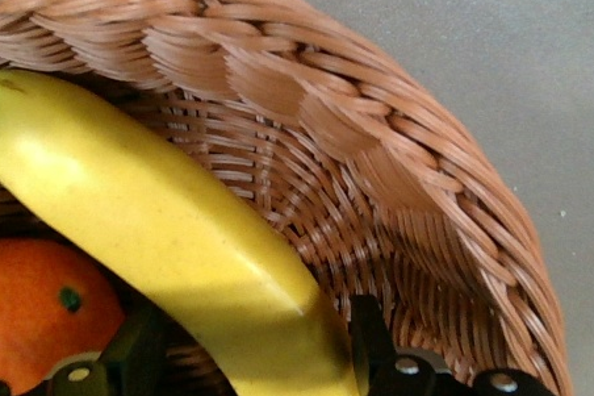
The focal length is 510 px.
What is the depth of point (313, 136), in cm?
16.1
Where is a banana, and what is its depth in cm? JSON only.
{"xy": [108, 183], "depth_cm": 12.8}
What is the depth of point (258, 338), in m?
0.14
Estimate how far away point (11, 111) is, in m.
0.13
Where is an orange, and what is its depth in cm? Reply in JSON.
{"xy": [5, 308], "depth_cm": 13.8}
